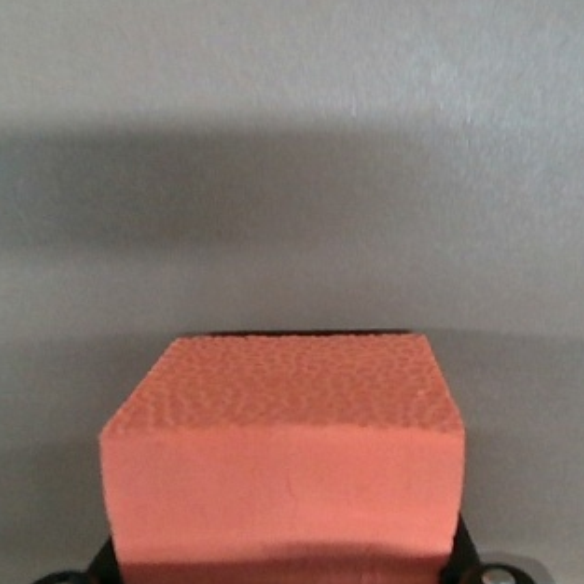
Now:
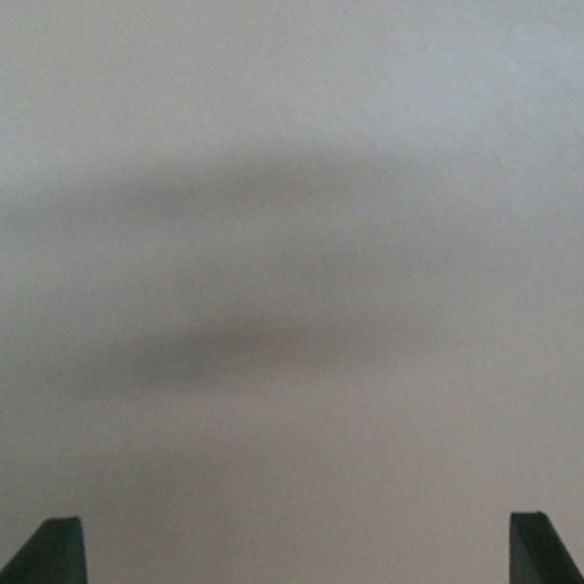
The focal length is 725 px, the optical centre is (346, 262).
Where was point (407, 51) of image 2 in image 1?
[157, 20]
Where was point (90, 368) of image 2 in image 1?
out of view
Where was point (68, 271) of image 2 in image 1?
out of view
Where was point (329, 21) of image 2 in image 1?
out of view
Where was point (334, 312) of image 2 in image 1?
out of view
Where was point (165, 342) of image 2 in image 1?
out of view
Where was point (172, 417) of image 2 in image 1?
out of view
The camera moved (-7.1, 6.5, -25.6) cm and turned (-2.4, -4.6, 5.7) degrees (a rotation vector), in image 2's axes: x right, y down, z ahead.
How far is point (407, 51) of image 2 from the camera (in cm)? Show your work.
Match in image 1: (157, 20)
Lens distortion: small
With the camera's turn undone = (157, 20) rotated by (2.4, 4.6, -5.7) degrees = (191, 8)
Parallax in x = 191 - 407 = -216 px
Pixels from centre = 191 - 346 = -155 px
Depth = (focal length × move right - pixels from centre × move ahead) / parallax = (725 × (-7.1) - (-155) × (-25.6)) / (-216) = (-5147.5 - 3968) / (-216) = -9115.5 / (-216) = 42.2 cm
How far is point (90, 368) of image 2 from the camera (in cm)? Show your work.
Match in image 1: out of view, so can't triangulate
Estimated depth ≈ 46.3 cm
